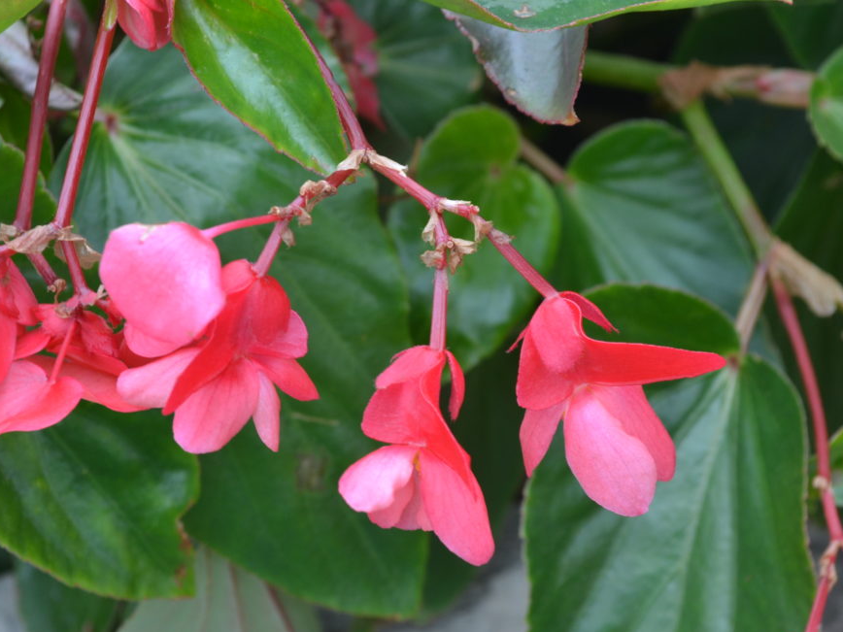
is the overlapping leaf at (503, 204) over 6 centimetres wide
no

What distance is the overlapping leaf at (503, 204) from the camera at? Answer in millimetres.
265 millimetres

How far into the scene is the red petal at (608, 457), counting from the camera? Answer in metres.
0.17 metres

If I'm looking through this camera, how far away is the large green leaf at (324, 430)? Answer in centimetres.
23 centimetres

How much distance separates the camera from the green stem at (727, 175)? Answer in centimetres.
28 centimetres

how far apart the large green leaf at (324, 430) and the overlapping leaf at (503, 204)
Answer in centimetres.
6 centimetres

